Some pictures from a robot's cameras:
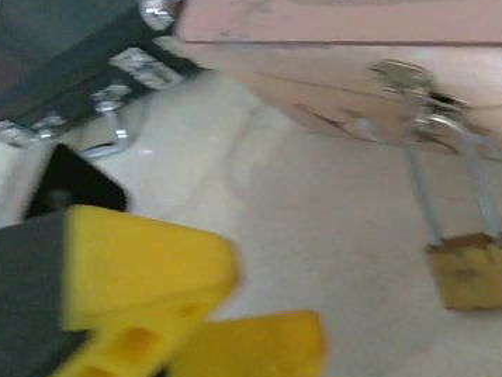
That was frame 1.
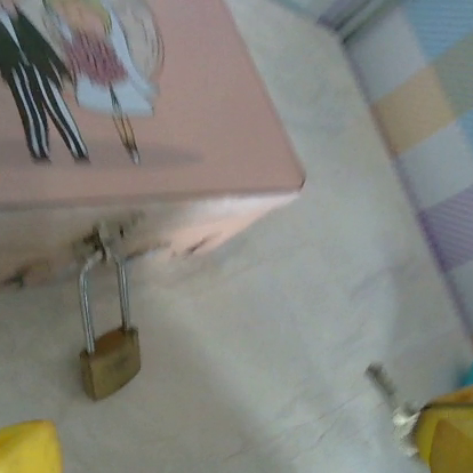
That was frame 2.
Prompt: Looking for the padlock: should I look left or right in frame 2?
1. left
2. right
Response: 1

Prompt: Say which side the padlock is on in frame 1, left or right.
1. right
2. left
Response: 1

